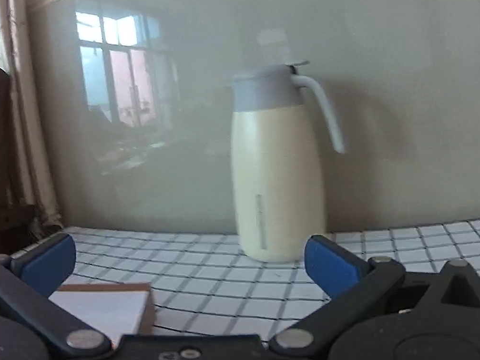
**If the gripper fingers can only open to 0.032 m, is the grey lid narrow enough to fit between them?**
no

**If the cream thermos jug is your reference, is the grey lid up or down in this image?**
up

